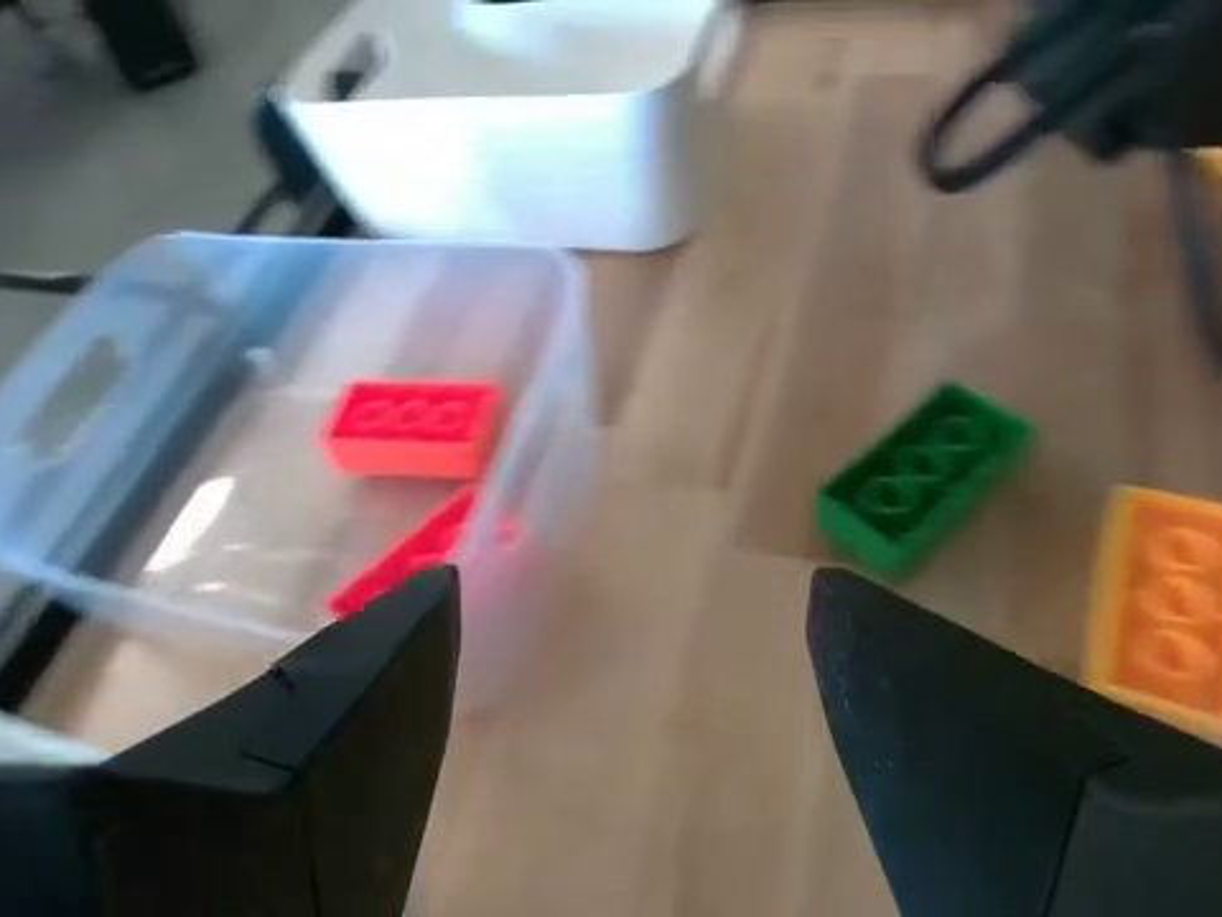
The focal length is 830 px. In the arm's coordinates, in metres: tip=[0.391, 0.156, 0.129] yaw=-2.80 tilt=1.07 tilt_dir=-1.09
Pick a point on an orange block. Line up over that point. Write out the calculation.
Orange block: at (1174, 625)
Spot straight below the gripper: (746, 878)
Offset right in the picture ≈ 0.116 m
Offset up in the picture ≈ 0.047 m
Picture right, in the arm's axes = (cos(yaw), sin(yaw)) = (cos(-2.80), sin(-2.80)) = (-0.942, -0.335)
Picture up, in the arm's axes = (-sin(yaw), cos(yaw)) = (0.335, -0.942)
Move = offset right × picture right + offset up × picture up = 0.116 × (-0.942, -0.335) + 0.047 × (0.335, -0.942) = (-0.094, -0.083) m
Target = tip + move = (0.391, 0.156) + (-0.094, -0.083) = (0.297, 0.073) m
Length of the move = √((-0.094)² + (-0.083)²) = 0.125 m
Already lined up (within 0.02 m)? 0.125 ≥ 0.02, so no
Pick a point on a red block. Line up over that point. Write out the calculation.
Red block: at (411, 429)
Spot straight below the gripper: (746, 878)
Offset right in the picture ≈ -0.100 m
Offset up in the picture ≈ 0.152 m
Picture right, in the arm's axes = (cos(yaw), sin(yaw)) = (cos(-2.80), sin(-2.80)) = (-0.942, -0.335)
Picture up, in the arm's axes = (-sin(yaw), cos(yaw)) = (0.335, -0.942)
Move = offset right × picture right + offset up × picture up = -0.100 × (-0.942, -0.335) + 0.152 × (0.335, -0.942) = (0.145, -0.110) m
Target = tip + move = (0.391, 0.156) + (0.145, -0.110) = (0.536, 0.046) m
Length of the move = √(0.145² + (-0.110)²) = 0.182 m
Already lined up (within 0.02 m)? 0.182 ≥ 0.02, so no
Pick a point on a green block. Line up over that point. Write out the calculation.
Green block: at (899, 497)
Spot straight below the gripper: (746, 878)
Offset right in the picture ≈ 0.061 m
Offset up in the picture ≈ 0.098 m
Picture right, in the arm's axes = (cos(yaw), sin(yaw)) = (cos(-2.80), sin(-2.80)) = (-0.942, -0.335)
Picture up, in the arm's axes = (-sin(yaw), cos(yaw)) = (0.335, -0.942)
Move = offset right × picture right + offset up × picture up = 0.061 × (-0.942, -0.335) + 0.098 × (0.335, -0.942) = (-0.025, -0.113) m
Target = tip + move = (0.391, 0.156) + (-0.025, -0.113) = (0.366, 0.043) m
Length of the move = √((-0.025)² + (-0.113)²) = 0.116 m
Already lined up (within 0.02 m)? 0.116 ≥ 0.02, so no
